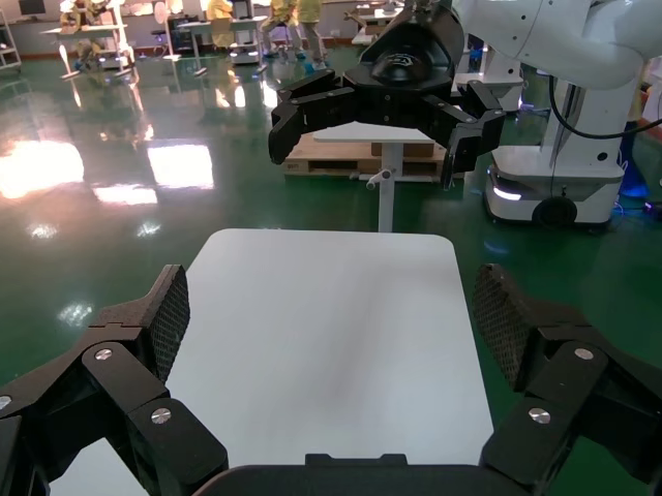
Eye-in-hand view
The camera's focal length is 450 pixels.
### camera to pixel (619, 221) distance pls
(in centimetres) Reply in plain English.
Measured from the camera, pixel (619, 221) is 243.5 cm away.

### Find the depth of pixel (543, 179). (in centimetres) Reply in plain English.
The camera sees pixel (543, 179) at a depth of 217.4 cm.

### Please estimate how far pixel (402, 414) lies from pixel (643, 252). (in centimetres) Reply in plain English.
Measured point to point, pixel (402, 414) and pixel (643, 252) are 205.9 cm apart.

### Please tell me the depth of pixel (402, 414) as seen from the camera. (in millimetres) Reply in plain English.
The range from the camera to pixel (402, 414) is 663 mm.

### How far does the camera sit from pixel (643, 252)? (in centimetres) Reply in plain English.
Pixel (643, 252) appears at a camera distance of 220.4 cm.

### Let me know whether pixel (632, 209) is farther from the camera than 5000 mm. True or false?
false

